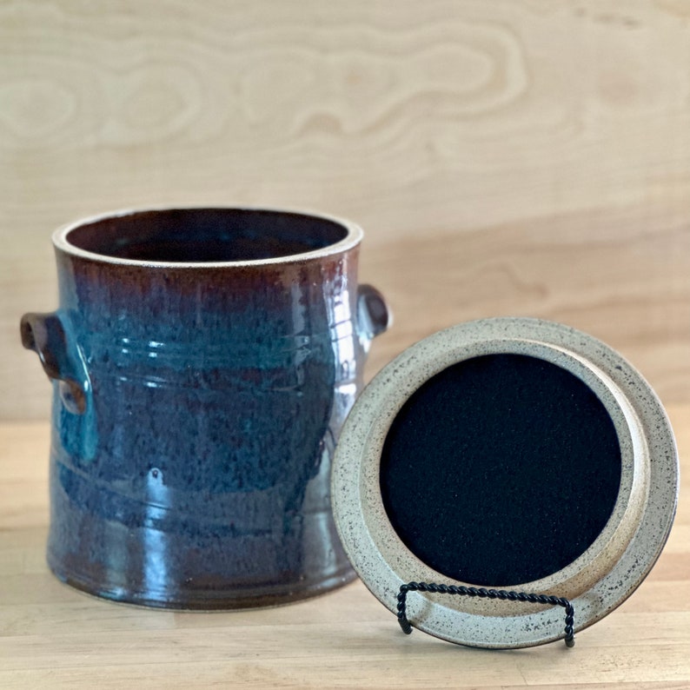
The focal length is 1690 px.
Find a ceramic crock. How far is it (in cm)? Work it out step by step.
Position in the image: (202, 402)
Endpoints: (177, 604), (226, 208)
Apparent span = √((226 − 177)² + (604 − 208)²) = 399 px
Actual span ≈ 20.8 cm
Depth = focal length × actual span / apparent span = 1690 × 20.8 / 399 = 88.1 cm
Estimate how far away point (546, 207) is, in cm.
119.4
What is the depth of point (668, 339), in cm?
123.2
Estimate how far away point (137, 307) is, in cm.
85.6
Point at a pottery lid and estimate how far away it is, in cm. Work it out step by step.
Position in the image: (504, 482)
Endpoints: (340, 529), (671, 435)
Apparent span = √((671 − 340)² + (529 − 435)²) = 344 px
Actual span ≈ 17.2 cm
Depth = focal length × actual span / apparent span = 1690 × 17.2 / 344 = 84.5 cm
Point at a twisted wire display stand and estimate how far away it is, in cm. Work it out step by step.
Position in the image: (484, 594)
Endpoints: (399, 594), (574, 610)
Apparent span = √((574 − 399)² + (610 − 594)²) = 176 px
Actual span ≈ 8.6 cm
Depth = focal length × actual span / apparent span = 1690 × 8.6 / 176 = 82.6 cm
